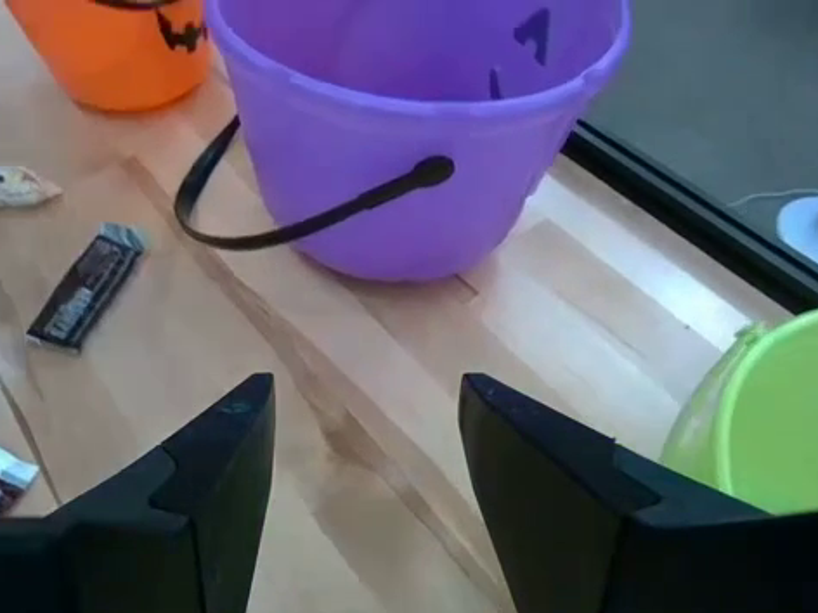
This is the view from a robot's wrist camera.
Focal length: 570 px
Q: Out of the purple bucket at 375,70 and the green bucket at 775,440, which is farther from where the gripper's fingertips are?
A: The purple bucket.
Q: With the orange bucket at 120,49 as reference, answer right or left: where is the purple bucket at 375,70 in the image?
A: Right.
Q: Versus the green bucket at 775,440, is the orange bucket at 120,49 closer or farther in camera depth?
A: Farther.
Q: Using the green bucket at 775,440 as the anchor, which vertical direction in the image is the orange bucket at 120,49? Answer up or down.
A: Up.
